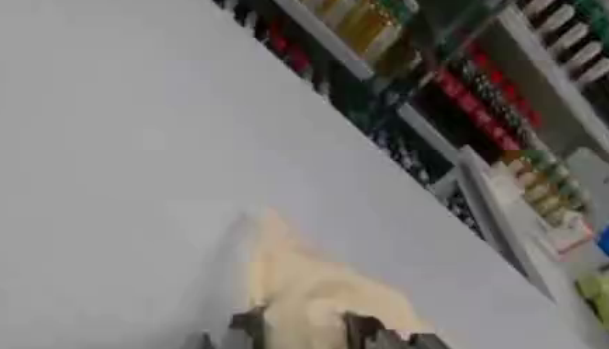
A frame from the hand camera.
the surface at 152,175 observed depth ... 24 centimeters
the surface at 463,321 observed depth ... 43 centimeters
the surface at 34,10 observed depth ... 27 centimeters
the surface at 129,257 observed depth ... 20 centimeters
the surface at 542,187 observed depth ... 159 centimeters
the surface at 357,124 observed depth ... 130 centimeters
